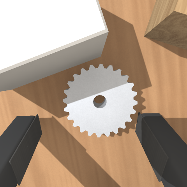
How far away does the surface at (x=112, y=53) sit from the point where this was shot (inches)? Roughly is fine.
3

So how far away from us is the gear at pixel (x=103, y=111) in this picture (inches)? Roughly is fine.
3

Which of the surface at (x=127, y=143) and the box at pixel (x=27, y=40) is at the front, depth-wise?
box at pixel (x=27, y=40)

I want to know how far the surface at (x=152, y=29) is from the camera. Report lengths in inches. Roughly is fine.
3

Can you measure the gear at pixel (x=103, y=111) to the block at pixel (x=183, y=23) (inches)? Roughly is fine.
2

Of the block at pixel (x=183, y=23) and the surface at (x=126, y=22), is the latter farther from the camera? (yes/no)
yes

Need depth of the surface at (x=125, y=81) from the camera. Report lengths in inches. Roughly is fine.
3

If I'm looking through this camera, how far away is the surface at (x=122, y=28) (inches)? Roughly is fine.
3

